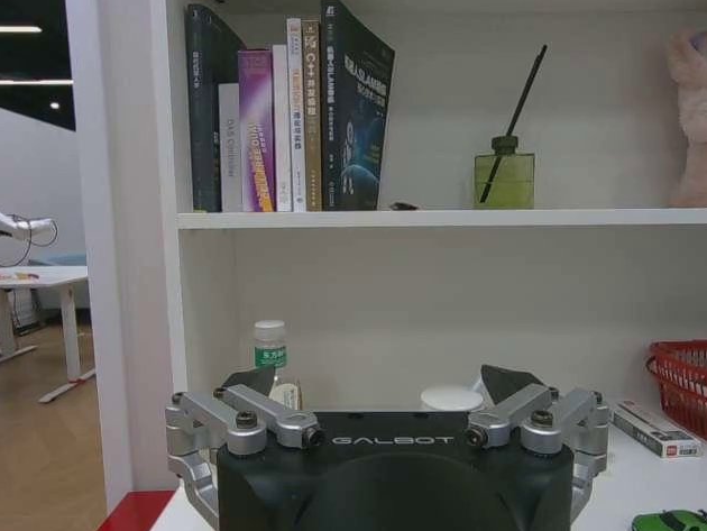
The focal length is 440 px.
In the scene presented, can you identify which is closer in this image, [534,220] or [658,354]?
[534,220]

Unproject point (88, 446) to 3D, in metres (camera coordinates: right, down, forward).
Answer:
(-1.309, 0.892, 2.163)

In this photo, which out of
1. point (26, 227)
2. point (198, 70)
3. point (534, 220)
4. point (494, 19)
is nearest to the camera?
point (534, 220)

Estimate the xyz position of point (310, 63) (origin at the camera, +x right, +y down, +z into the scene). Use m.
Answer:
(-0.053, -0.250, 0.551)

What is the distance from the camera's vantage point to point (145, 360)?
797mm

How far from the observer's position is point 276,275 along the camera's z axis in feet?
2.531

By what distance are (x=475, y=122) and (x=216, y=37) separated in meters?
0.421

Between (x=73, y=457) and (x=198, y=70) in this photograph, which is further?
(x=73, y=457)

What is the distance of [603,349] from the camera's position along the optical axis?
0.782 metres

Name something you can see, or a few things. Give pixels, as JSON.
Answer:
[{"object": "car", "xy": [676, 522]}]

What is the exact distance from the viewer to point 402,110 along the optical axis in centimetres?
73.9

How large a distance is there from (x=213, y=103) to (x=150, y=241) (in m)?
0.311

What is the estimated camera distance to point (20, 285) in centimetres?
220.9

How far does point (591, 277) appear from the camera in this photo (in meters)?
0.768

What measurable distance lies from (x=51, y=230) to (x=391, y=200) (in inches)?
101.38

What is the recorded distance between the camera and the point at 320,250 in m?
0.767

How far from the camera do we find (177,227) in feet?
1.721

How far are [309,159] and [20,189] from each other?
4.913 metres
